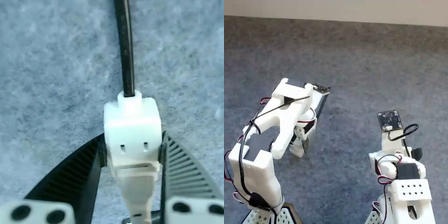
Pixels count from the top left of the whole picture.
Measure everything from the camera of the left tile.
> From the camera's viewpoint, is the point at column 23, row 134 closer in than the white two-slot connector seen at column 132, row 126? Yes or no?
no
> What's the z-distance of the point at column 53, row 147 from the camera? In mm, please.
Roughly 133mm from the viewpoint.
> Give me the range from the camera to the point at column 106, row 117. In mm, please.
I'd estimate 103mm.
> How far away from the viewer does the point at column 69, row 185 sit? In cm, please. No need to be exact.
Maybe 9cm.
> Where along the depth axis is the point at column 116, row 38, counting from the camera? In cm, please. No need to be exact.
It's roughly 9cm from the lens.
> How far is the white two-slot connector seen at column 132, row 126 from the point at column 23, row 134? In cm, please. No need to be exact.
Somewhere around 6cm.
